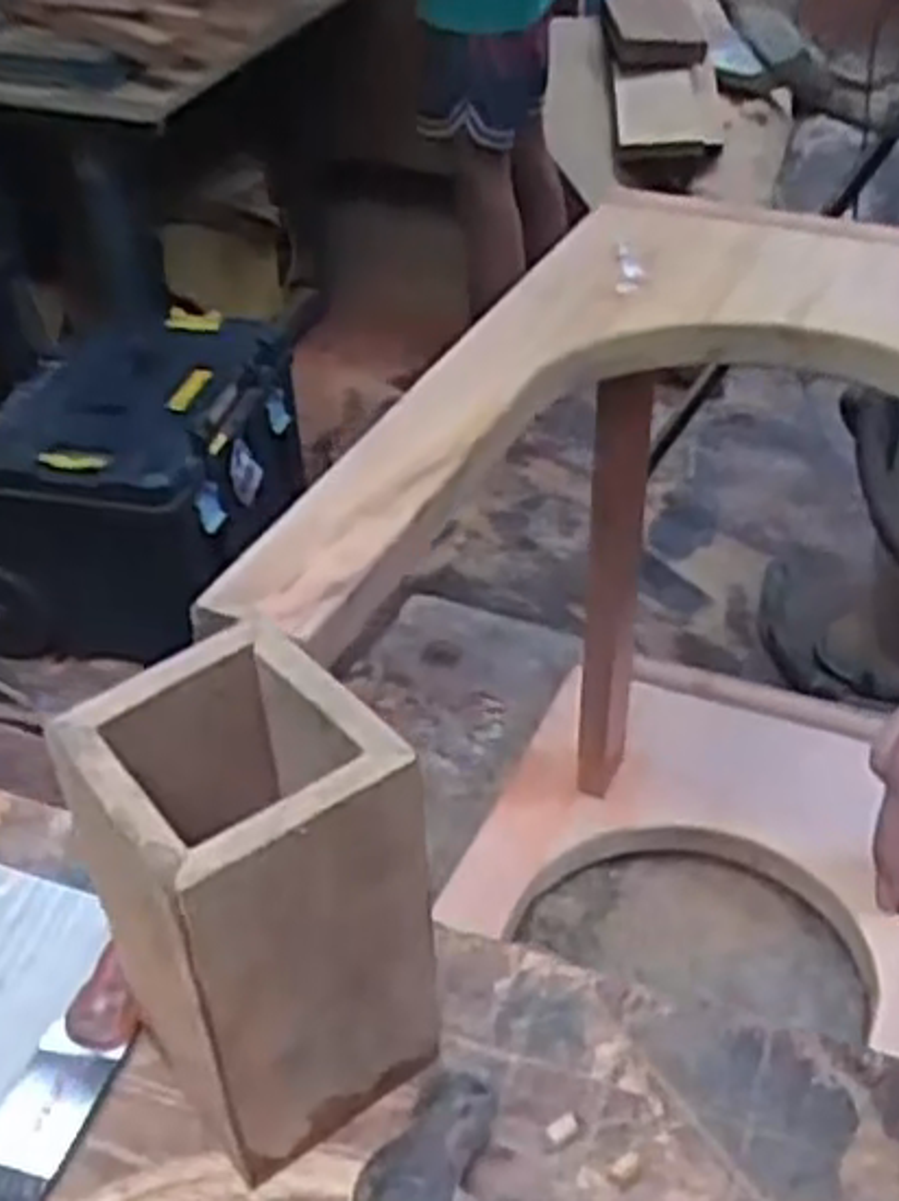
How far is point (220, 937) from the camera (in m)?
0.435
